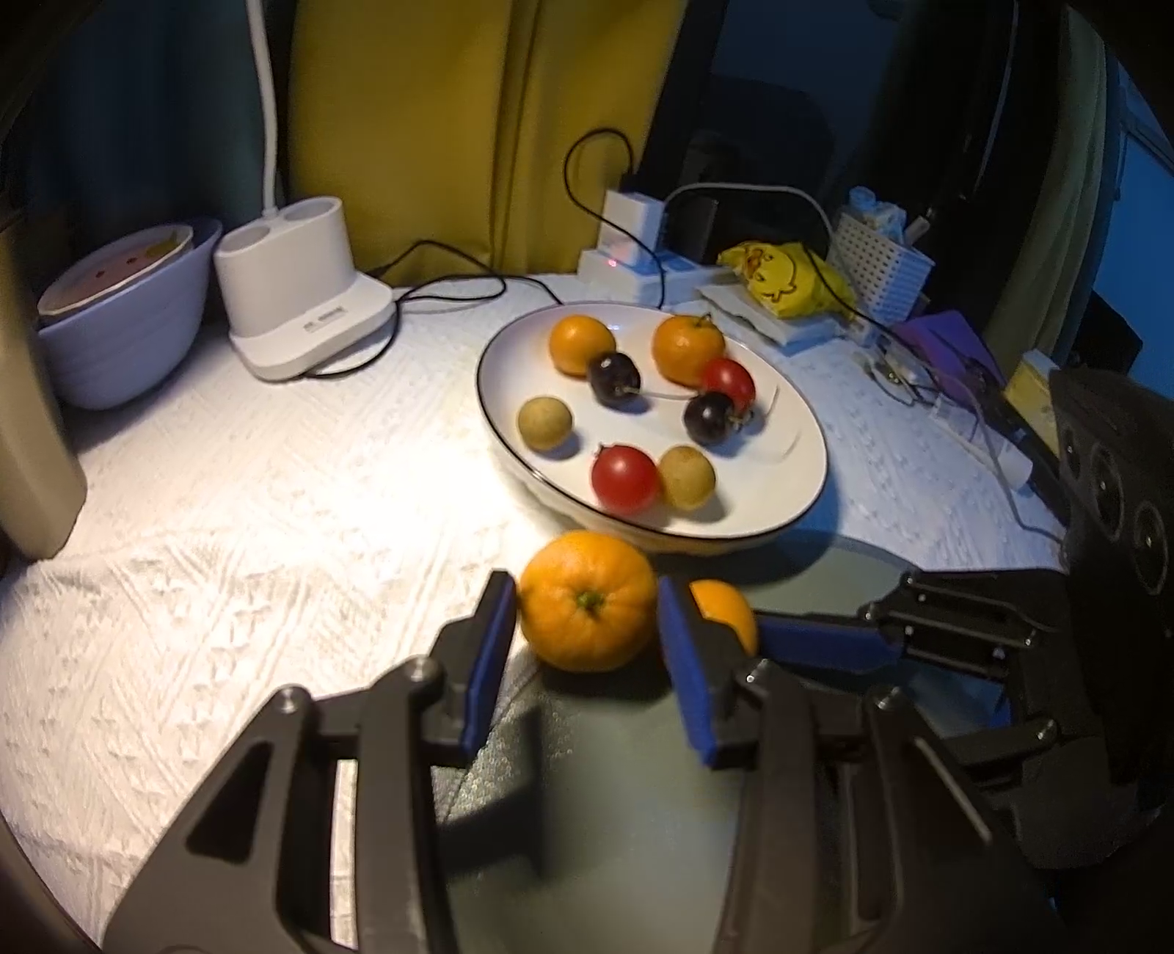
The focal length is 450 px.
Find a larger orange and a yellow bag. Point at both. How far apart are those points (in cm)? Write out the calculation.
Larger orange: at (588, 588), depth ≈ 11.6 cm
Yellow bag: at (780, 276), depth ≈ 32.2 cm
Gap in the image plane ≈ 25.4 cm
Depth gap = 32.2 - 11.6 = 20.6 cm
Straight-line distance = sqrt(gap in the image plane^2 + depth gap^2) = sqrt(25.4^2 + 20.6^2) = 32.7 cm
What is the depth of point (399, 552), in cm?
15.6
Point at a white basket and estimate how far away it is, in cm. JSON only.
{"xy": [886, 273], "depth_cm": 35.9}
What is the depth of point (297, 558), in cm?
14.3
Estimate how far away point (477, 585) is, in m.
0.154
